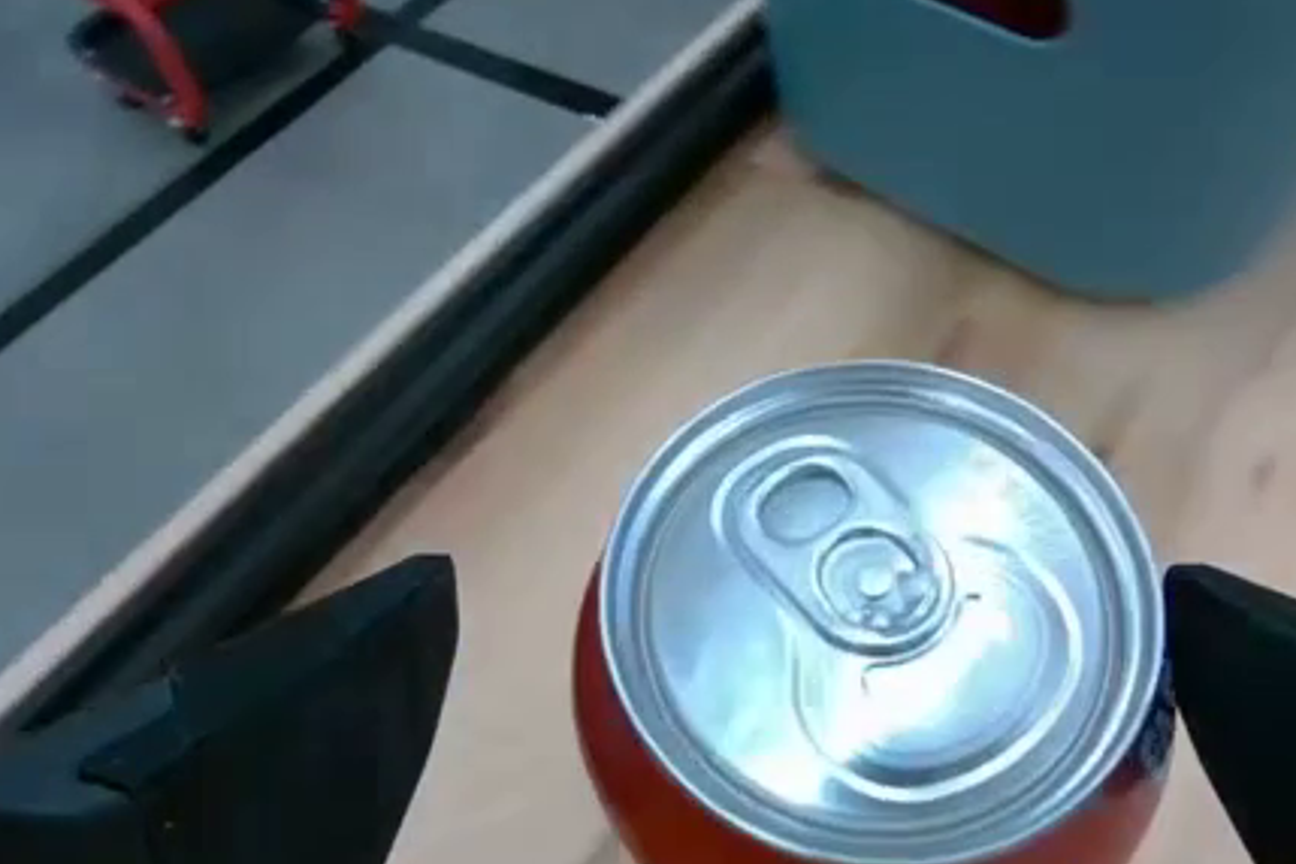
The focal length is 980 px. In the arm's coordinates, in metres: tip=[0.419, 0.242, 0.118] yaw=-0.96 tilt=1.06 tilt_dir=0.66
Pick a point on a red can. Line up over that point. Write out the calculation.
Red can: at (874, 690)
Where the gripper would land: (815, 608)
Offset right in the image ≈ 0.005 m
Offset up in the image ≈ -0.014 m
Image right, in the arm's axes = (cos(yaw), sin(yaw)) = (cos(-0.96), sin(-0.96)) = (0.574, -0.819)
Image up, in the arm's axes = (-sin(yaw), cos(yaw)) = (0.819, 0.574)
Move = offset right * image right + offset up * image up = 0.005 * (0.574, -0.819) + (-0.014) * (0.819, 0.574) = (-0.009, -0.012) m
Goal = tip + move = (0.419, 0.242) + (-0.009, -0.012) = (0.410, 0.230) m
Distance to move = sqrt((-0.009)^2 + (-0.012)^2) = 0.015 m
Lined up before moving (within 0.02 m)? 0.015 < 0.02, so yes
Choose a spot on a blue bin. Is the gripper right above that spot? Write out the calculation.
Blue bin: at (1110, 146)
Where the gripper would land: (815, 608)
Offset right in the image ≈ 0.078 m
Offset up in the image ≈ 0.149 m
Image right, in the arm's axes = (cos(yaw), sin(yaw)) = (cos(-0.96), sin(-0.96)) = (0.574, -0.819)
Image up, in the arm's axes = (-sin(yaw), cos(yaw)) = (0.819, 0.574)
Move = offset right * image right + offset up * image up = 0.078 * (0.574, -0.819) + 0.149 * (0.819, 0.574) = (0.167, 0.022) m
Goal = tip + move = (0.419, 0.242) + (0.167, 0.022) = (0.586, 0.264) m
Distance to move = sqrt(0.167^2 + 0.022^2) = 0.168 m
Lined up (within 0.02 m)? 0.168 >= 0.02, so no
